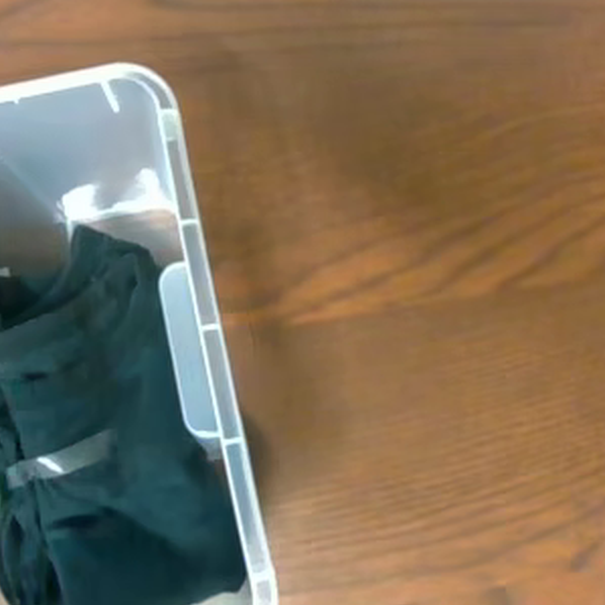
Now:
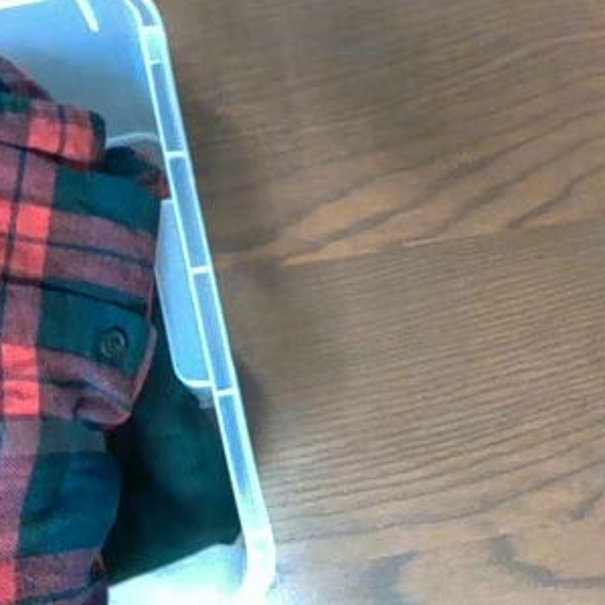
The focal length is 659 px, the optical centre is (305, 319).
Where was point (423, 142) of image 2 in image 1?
[418, 209]
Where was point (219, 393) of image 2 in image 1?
[226, 442]
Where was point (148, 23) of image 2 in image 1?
[165, 106]
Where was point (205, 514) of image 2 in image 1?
[211, 563]
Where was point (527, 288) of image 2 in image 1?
[518, 345]
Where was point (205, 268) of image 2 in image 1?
[214, 325]
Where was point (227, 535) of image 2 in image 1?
[233, 583]
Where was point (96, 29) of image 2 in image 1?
[117, 110]
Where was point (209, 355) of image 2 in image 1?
[217, 406]
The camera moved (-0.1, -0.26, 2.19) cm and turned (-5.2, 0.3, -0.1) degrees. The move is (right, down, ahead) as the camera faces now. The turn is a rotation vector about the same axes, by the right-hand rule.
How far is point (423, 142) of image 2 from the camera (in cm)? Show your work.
Same point in image 1: (418, 209)
Lens distortion: small
Without the rotation = (418, 209) rotated by (5.2, -0.3, 0.1) degrees = (417, 147)
Shift in x = 417 - 423 = -6 px, too small to triangulate
Estimated depth ≈ 41.9 cm
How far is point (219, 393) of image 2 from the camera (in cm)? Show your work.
Same point in image 1: (226, 442)
Lens distortion: small
Without the rotation = (226, 442) rotated by (5.2, -0.3, 0.1) degrees = (223, 381)
Shift in y = 381 - 393 = -12 px
Pixels from centre = 381 - 319 = 62 px
Depth = (focal length × move down - pixels from centre × move ahead) / shift = (659 × (-0.26) - 62 × 2.19) / (-12) = (-171.34 - 135.78) / (-12) = -307.12 / (-12) = 25.6 cm
